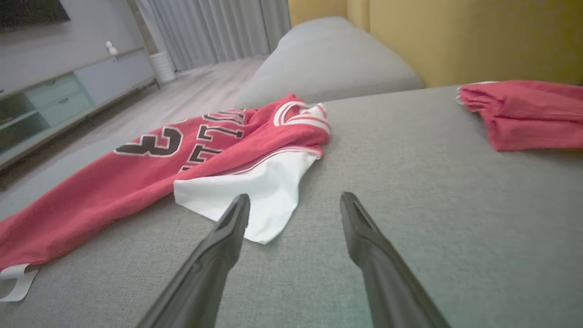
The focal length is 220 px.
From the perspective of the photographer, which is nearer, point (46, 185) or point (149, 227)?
point (149, 227)

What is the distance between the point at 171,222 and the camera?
0.778 ft

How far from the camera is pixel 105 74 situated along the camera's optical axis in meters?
2.113

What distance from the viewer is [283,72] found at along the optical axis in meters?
0.732

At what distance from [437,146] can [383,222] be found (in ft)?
0.418

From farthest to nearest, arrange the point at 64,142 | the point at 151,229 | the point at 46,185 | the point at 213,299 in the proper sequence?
1. the point at 64,142
2. the point at 46,185
3. the point at 151,229
4. the point at 213,299

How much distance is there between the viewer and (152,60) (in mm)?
2835

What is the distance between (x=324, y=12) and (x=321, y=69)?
224.5cm

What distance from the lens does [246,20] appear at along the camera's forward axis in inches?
126.51

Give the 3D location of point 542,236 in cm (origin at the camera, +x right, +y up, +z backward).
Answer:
(18.6, -4.0, -15.8)

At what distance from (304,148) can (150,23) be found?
411.6cm

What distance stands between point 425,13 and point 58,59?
9.928 feet

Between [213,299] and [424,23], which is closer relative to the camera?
[213,299]

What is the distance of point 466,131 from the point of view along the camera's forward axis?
263 mm

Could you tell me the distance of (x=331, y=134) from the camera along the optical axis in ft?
1.003

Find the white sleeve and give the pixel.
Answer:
[255,196]

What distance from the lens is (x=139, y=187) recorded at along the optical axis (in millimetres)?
274

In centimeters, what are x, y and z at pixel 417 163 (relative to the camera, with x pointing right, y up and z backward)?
(13.2, 2.0, -23.5)
